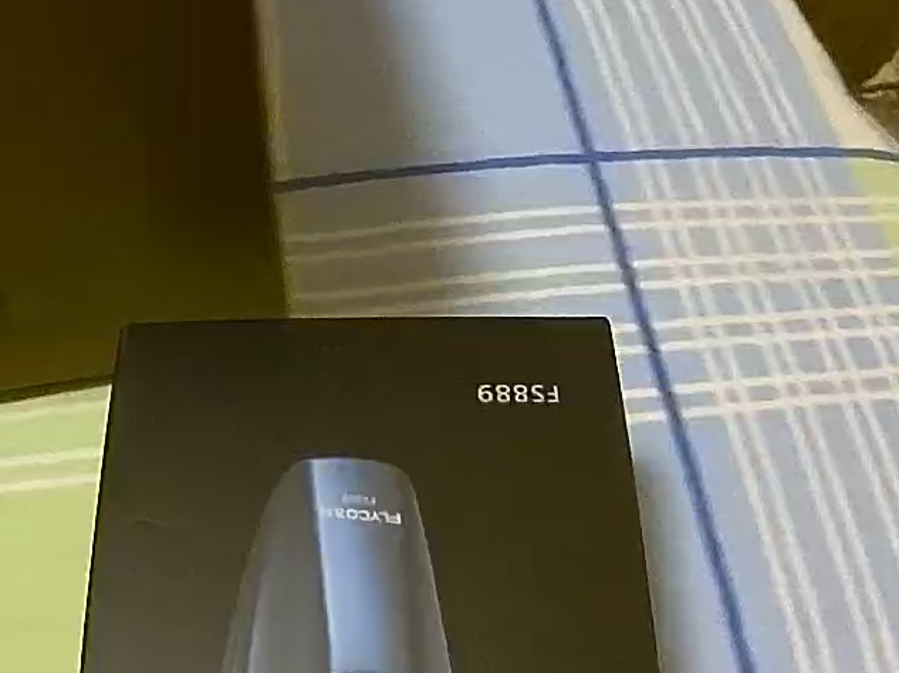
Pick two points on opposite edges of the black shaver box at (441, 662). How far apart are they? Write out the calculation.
Actual size ≈ 6.9 cm
Edge pixels: (84, 662), (655, 662)
Size in pixels = 655 - 84 = 571 px
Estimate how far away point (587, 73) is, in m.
0.271
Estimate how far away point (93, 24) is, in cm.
14.2
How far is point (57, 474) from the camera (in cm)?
21.5
